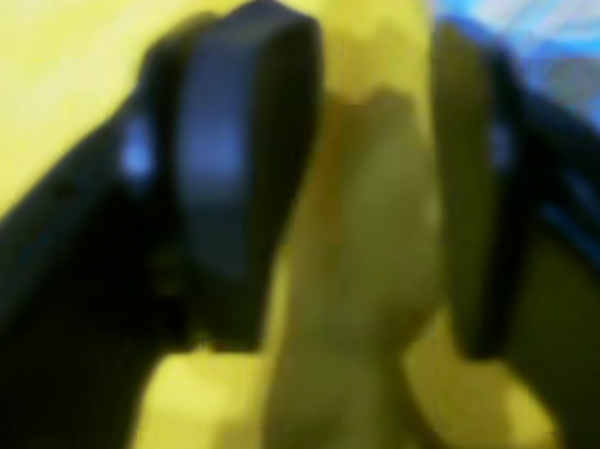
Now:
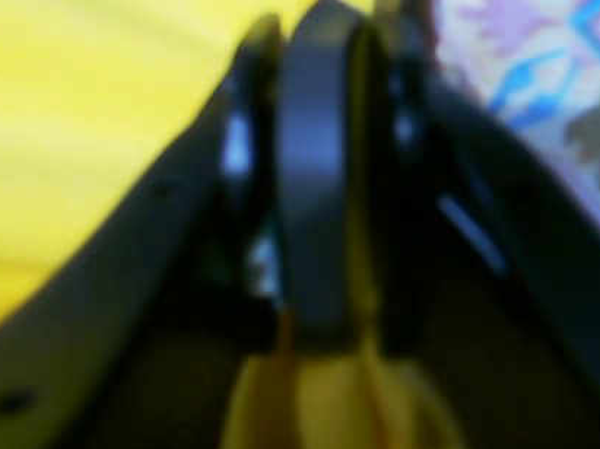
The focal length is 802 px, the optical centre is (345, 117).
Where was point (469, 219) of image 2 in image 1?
on the gripper
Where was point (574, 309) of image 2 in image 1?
on the gripper
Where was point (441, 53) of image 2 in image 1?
out of view
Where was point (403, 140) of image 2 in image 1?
on the gripper
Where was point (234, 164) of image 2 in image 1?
on the gripper
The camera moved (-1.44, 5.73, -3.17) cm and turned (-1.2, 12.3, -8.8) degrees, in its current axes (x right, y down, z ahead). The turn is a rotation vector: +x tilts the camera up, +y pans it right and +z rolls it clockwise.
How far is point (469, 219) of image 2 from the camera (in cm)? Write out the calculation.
In image 1: it moves with the camera, so can't triangulate
Estimated depth ≈ 8.3 cm
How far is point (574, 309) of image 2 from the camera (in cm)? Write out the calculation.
In image 1: it moves with the camera, so can't triangulate
Estimated depth ≈ 6.7 cm
